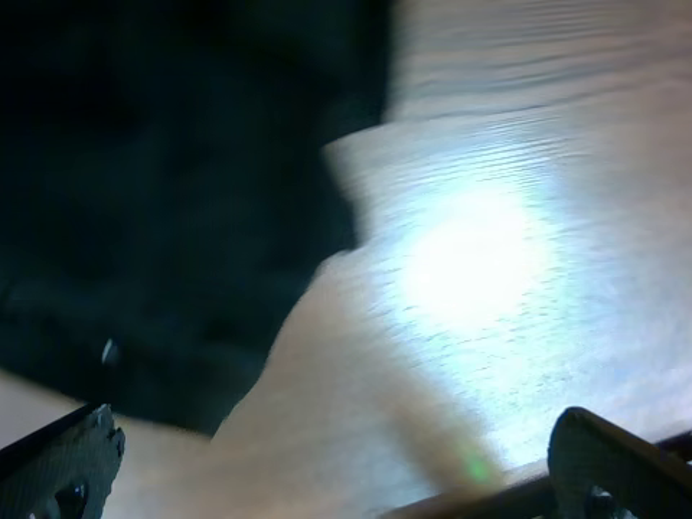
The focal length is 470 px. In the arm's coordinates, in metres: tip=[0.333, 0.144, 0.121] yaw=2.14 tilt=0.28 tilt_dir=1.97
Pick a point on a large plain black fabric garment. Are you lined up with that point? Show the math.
Large plain black fabric garment: pixel (108, 129)
Where the gripper would land: (256, 212)
Error right in the picture ~ -0.050 m
Error up in the picture ~ 0.040 m
Picture right, in the arm's axes = (cos(yaw), sin(yaw)) = (cos(2.14), sin(2.14)) = (-0.539, 0.842)
Picture up, in the arm's axes = (-sin(yaw), cos(yaw)) = (-0.842, -0.539)
Move = error right * picture right + error up * picture up = -0.050 * (-0.539, 0.842) + 0.040 * (-0.842, -0.539) = (-0.007, -0.064) m
Target = tip + move = (0.333, 0.144) + (-0.007, -0.064) = (0.326, 0.080) m
Distance to move = sqrt((-0.007)**2 + (-0.064)**2) = 0.064 m
Lined up (within 0.02 m)? 0.064 >= 0.02, so no
